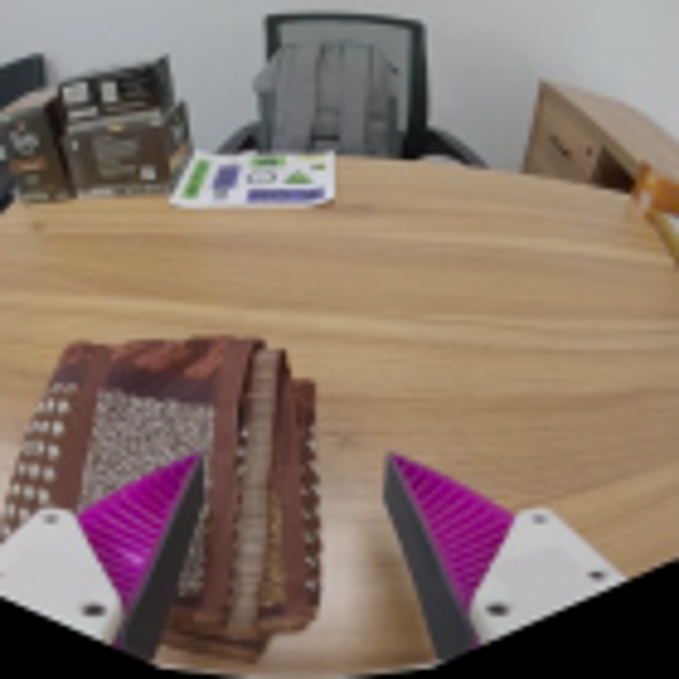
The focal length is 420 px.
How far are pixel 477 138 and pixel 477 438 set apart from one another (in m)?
1.618

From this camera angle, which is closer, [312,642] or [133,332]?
[312,642]

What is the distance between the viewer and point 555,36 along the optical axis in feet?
3.887

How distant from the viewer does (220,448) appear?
22.4cm

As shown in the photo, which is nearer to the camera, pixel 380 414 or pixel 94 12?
pixel 380 414

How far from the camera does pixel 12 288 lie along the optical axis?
13.76 inches

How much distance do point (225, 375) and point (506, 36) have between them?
1.682 metres

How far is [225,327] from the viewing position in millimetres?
338

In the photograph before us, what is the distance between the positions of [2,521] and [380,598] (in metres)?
0.226

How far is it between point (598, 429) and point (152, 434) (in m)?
0.324

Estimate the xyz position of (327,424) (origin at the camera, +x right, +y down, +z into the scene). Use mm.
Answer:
(-7, 58, 287)

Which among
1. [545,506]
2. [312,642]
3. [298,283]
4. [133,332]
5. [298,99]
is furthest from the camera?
[298,99]

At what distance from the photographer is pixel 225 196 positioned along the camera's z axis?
0.467 metres

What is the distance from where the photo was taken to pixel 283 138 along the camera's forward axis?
2.743 feet

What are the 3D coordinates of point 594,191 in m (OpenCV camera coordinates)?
(0.414, -0.221, 0.556)

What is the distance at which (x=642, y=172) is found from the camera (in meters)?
0.509

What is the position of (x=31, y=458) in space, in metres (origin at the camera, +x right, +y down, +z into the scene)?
(-0.182, 0.078, 0.199)

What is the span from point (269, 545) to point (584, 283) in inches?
15.66

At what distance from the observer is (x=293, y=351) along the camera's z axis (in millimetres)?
326

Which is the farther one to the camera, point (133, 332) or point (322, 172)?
point (322, 172)

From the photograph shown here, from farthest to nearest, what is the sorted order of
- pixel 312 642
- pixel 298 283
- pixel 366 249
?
pixel 366 249 > pixel 298 283 > pixel 312 642

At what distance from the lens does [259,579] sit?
190 mm

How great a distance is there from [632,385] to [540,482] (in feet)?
0.490
